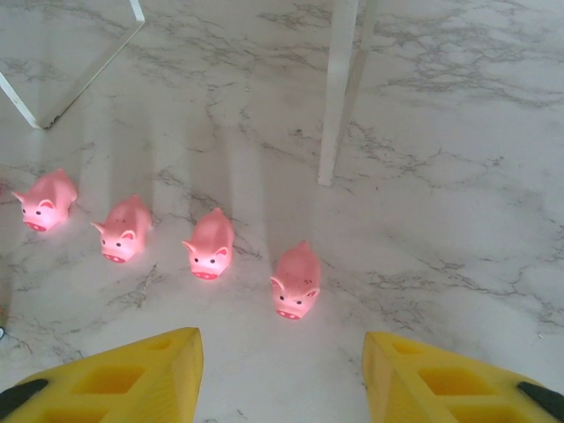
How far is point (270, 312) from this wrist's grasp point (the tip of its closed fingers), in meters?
0.15

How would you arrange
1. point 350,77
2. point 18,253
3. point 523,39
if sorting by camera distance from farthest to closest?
point 523,39 → point 350,77 → point 18,253

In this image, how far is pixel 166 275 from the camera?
25.4 centimetres

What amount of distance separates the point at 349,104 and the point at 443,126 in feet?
0.30

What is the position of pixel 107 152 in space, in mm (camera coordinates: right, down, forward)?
(-162, -57, 320)

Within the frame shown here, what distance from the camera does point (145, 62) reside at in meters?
0.40

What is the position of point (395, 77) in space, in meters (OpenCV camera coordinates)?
(0.122, -0.148, 0.372)

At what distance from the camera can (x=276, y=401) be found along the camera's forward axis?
209mm

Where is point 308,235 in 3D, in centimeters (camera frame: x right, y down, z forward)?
(2.1, 1.7, 27.0)

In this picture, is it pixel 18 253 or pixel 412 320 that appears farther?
pixel 18 253

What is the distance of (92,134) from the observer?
1.097 feet

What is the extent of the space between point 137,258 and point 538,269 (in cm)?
29.8

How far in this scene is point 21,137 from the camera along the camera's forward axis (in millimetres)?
334

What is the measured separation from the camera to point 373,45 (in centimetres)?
40.4

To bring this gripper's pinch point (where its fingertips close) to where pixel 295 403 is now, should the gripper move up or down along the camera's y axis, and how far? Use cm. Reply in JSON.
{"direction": "down", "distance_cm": 7.8}

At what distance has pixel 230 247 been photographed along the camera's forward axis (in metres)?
0.25

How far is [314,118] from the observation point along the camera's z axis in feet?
1.11

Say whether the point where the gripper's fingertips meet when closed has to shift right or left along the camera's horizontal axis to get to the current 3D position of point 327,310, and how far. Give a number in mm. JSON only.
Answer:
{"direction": "right", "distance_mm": 31}

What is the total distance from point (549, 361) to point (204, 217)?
0.25 meters

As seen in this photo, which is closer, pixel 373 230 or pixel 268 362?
pixel 268 362

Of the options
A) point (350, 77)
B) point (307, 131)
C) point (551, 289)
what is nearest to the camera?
point (551, 289)

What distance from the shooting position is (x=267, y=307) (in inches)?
9.44

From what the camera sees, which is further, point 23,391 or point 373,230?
point 373,230

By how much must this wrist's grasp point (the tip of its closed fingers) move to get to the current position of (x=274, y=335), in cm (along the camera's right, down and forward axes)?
(-0.5, 4.4, 13.7)

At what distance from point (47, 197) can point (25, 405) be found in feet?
0.83

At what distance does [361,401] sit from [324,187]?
0.16 meters

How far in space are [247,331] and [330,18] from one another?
0.40m
